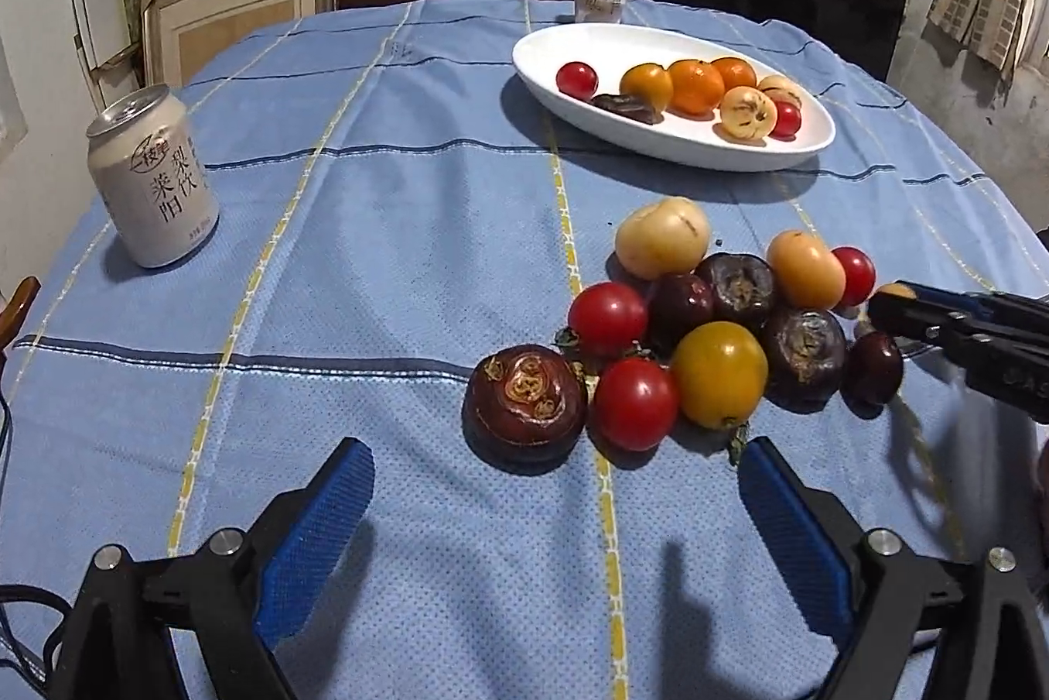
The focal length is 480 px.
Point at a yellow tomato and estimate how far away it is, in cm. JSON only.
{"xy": [718, 368], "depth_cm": 15.3}
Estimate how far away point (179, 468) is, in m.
0.134
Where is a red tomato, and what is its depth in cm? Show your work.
Position in the image: (637, 392)
Endpoints: (615, 445), (655, 364)
Apparent size = sqrt((655 - 615)**2 + (445 - 364)**2) = 90 px
Real size ~ 3.0 cm
Depth = focal length * real size / apparent size = 480 * 3.0 / 90 = 16.0 cm
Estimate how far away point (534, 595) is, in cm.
12.6
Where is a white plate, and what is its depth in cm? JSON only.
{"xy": [610, 50], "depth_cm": 39.1}
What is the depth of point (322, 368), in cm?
17.3
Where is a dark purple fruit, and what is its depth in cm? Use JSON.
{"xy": [744, 284], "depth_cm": 19.7}
